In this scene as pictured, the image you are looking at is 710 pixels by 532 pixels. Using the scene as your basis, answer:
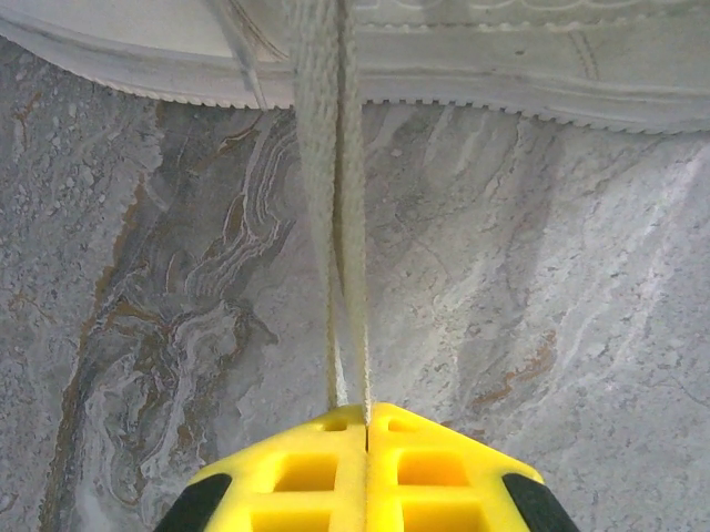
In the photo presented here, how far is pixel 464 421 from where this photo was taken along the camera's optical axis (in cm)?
14.1

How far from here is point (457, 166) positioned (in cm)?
13.2

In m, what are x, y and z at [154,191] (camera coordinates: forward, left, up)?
(0.147, 0.070, 0.026)

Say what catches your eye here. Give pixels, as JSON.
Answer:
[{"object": "white lace", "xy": [324, 166]}]

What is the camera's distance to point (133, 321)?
0.155 metres

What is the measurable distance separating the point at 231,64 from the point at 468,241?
0.083 metres

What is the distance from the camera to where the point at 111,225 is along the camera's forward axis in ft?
0.498

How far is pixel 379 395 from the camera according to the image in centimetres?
14.5

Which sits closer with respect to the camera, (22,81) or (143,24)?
(143,24)

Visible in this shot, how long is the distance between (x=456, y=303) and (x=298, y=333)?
0.173ft

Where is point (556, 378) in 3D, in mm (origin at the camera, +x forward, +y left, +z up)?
(135, -61, -35)

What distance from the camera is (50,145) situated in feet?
0.497

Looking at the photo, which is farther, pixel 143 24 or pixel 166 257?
pixel 166 257

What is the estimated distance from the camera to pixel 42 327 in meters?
0.161

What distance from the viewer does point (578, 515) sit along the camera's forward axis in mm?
139

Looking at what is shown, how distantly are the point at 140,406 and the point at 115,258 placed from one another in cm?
5.5

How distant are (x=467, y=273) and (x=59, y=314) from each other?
14.8 centimetres

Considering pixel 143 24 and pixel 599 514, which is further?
pixel 599 514
